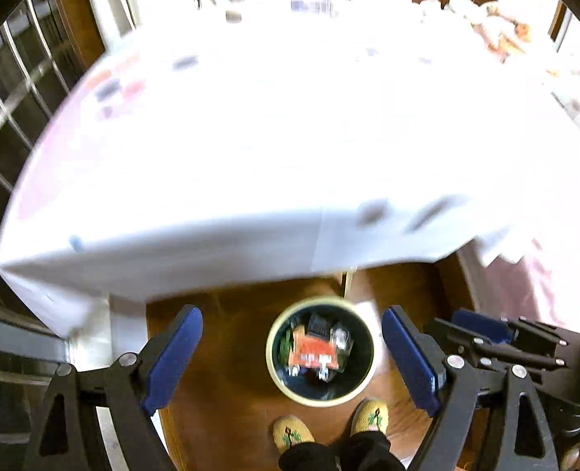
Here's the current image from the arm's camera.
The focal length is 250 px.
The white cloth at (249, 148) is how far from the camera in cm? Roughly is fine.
16 cm
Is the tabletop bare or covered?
Covered with a cloth
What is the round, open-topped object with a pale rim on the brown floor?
It is a bin with trash in it.
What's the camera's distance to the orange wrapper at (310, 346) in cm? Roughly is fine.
54 cm
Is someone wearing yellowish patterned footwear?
Yes, on both feet
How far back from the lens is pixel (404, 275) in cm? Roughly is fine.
81 cm
